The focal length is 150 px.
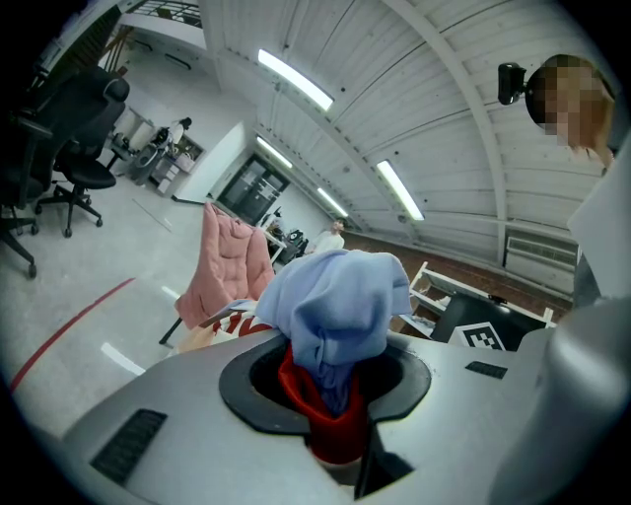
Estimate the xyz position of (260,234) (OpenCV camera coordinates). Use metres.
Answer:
(-0.449, -0.137, 1.111)

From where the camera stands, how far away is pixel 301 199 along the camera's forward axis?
4.532m

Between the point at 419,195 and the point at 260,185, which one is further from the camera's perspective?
the point at 260,185

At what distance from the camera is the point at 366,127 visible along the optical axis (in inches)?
69.43

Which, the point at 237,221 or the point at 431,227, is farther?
the point at 431,227

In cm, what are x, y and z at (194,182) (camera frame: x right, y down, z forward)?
(-291.6, -162.4, 273.2)

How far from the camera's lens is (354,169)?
113.01 inches

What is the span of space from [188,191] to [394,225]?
5267 millimetres

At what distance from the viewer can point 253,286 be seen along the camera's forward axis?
99.4 centimetres

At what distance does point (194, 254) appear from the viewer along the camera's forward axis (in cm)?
164.4

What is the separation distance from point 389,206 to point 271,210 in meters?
3.397

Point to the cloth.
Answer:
[335,306]

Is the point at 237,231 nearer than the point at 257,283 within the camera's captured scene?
Yes

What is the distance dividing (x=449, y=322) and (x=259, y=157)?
6.077 meters

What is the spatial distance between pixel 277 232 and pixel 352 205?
9.358 feet

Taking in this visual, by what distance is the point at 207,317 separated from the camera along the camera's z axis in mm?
527

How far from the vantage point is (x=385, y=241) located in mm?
4148

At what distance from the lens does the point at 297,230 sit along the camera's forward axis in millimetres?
3241
